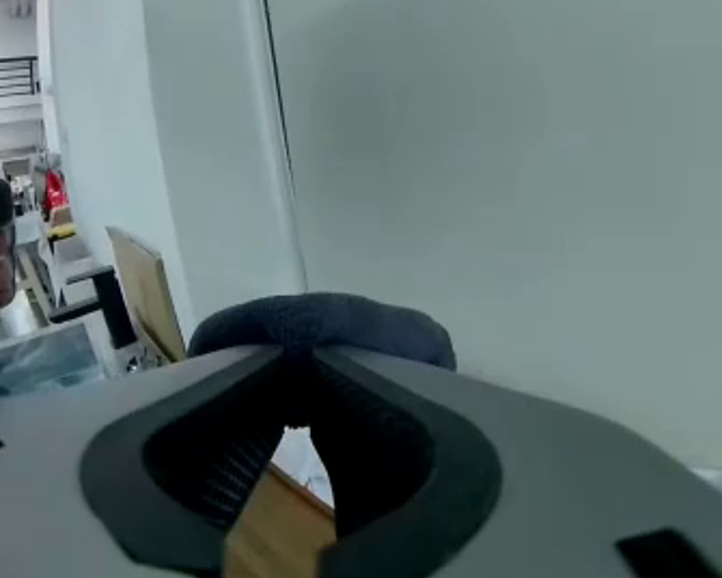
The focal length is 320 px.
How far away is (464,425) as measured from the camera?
7.3cm

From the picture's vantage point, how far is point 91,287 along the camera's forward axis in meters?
0.55

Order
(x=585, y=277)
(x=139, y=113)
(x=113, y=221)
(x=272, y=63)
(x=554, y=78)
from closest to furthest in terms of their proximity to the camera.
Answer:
(x=554, y=78) → (x=585, y=277) → (x=139, y=113) → (x=272, y=63) → (x=113, y=221)

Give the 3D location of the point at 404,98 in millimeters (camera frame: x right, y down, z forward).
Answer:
(61, -231, 356)

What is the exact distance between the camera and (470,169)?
351 millimetres

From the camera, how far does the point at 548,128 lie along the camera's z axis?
28.3 cm

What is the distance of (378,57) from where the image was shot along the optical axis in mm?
348

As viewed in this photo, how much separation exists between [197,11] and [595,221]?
24.72 inches

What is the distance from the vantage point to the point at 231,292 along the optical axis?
0.54 m

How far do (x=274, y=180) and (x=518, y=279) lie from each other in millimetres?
424

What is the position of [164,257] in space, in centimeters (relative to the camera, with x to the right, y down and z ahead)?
(-33.9, -4.0, 50.6)

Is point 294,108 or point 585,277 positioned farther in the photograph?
point 294,108

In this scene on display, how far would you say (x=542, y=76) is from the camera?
10.29 inches

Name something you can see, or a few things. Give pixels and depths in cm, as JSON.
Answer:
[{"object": "cloth", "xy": [324, 320], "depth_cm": 10.9}]

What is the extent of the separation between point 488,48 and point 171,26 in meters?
0.46

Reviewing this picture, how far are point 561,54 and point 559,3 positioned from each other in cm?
5.2

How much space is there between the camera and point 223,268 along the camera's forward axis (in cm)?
51.2

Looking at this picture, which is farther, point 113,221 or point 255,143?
point 113,221
